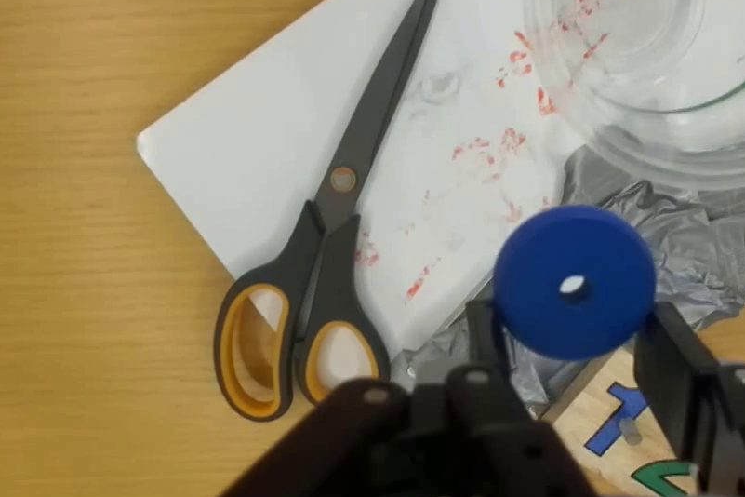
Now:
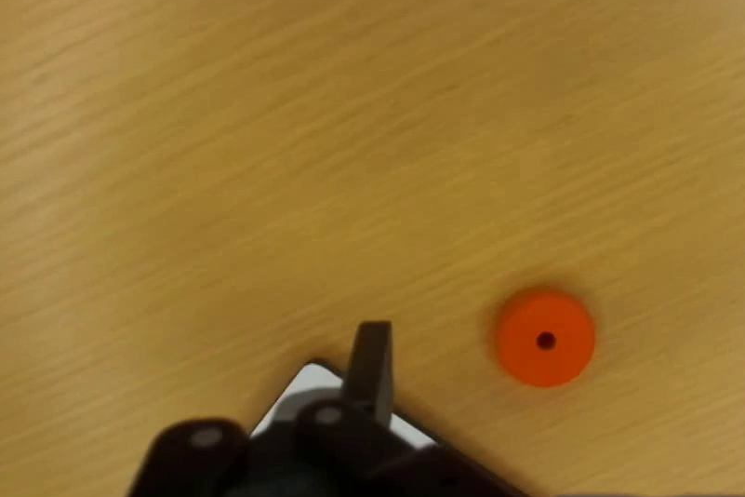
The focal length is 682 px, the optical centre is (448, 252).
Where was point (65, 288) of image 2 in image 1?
out of view
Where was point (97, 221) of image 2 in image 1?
out of view
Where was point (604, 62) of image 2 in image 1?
out of view
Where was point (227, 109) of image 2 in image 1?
out of view
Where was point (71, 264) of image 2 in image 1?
out of view
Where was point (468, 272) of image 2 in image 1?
out of view
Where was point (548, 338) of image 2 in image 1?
out of view
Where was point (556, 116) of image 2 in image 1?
out of view
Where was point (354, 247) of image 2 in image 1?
out of view
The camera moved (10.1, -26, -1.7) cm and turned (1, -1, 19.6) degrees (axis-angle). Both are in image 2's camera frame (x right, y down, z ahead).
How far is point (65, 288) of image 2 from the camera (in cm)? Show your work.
Same point in image 1: out of view, so can't triangulate
Depth by eye: about 24.4 cm
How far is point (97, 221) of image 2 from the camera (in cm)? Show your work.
Same point in image 1: out of view, so can't triangulate
Depth by eye: about 23.9 cm
